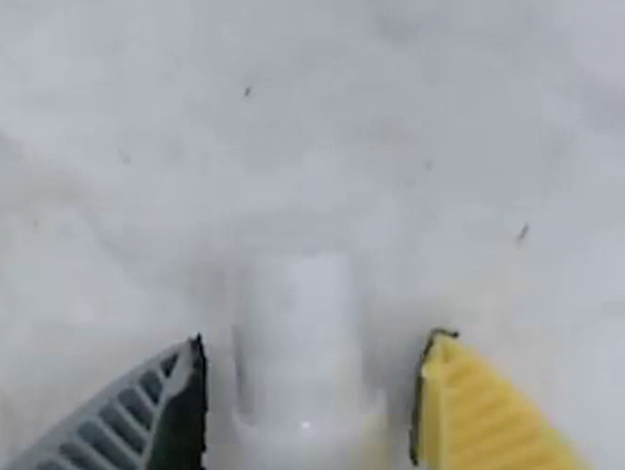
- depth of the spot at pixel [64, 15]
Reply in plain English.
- I'd say 12.3 centimetres.
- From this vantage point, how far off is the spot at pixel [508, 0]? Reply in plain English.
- That's 12.0 centimetres.
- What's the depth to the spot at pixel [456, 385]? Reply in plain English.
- Looks like 11.6 centimetres.
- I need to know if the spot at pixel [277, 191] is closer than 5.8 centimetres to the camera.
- no
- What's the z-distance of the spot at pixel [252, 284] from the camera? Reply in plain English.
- Approximately 13.0 centimetres.
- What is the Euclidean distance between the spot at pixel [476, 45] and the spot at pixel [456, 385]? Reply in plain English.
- Somewhere around 4.8 centimetres.
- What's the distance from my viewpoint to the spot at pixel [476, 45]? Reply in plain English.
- 12.2 centimetres from the camera.
